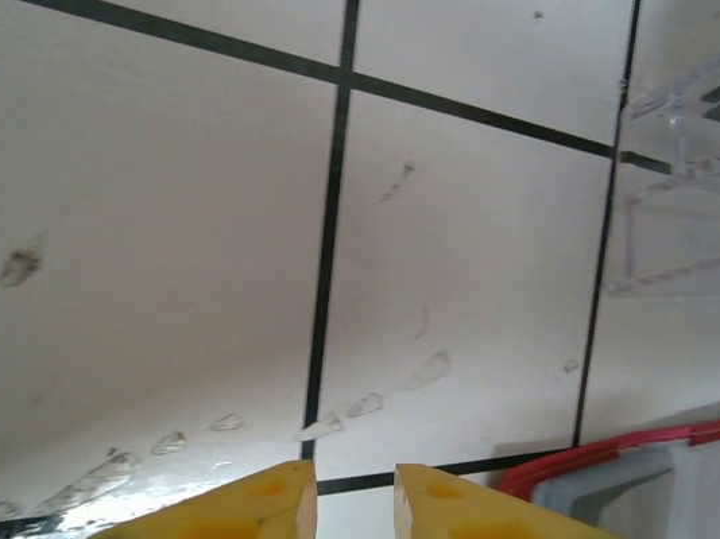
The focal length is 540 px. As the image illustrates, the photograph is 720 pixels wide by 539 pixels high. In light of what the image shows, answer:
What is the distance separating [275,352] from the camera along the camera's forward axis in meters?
0.123

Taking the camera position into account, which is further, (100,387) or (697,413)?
(697,413)

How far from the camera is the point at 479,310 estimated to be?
15.2 centimetres

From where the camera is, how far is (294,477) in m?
0.081

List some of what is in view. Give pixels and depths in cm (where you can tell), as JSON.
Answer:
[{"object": "white tiled table", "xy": [162, 237], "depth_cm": 10.9}, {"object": "transparent box", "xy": [708, 170]}]

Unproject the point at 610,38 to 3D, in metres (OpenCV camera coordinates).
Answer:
(0.078, -0.072, 0.169)

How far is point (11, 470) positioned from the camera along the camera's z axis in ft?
0.321

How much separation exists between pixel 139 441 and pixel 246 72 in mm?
81

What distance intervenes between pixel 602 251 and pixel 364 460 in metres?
0.104

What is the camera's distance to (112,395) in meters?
0.106

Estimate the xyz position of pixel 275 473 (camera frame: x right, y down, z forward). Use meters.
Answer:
(-0.013, 0.032, 0.083)

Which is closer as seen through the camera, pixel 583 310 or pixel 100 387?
pixel 100 387

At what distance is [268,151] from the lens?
0.119m

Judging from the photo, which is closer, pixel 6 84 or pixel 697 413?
pixel 6 84

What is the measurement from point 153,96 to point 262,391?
6.7cm

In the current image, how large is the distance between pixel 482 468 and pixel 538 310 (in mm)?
51

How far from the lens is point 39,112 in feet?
0.317

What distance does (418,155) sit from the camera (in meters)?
0.138
